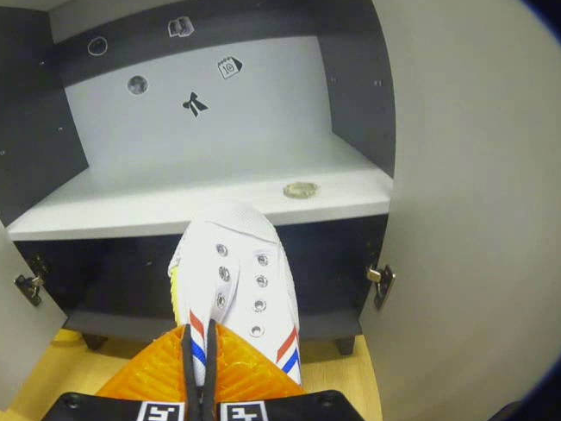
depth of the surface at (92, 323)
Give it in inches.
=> 13 inches
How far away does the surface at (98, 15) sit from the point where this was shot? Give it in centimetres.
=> 31 centimetres
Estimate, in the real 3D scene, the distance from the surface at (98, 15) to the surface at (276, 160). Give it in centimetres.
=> 47 centimetres
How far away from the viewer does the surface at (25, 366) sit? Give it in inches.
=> 8 inches
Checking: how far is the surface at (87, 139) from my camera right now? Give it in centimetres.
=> 44 centimetres
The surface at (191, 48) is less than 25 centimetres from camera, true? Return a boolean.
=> false
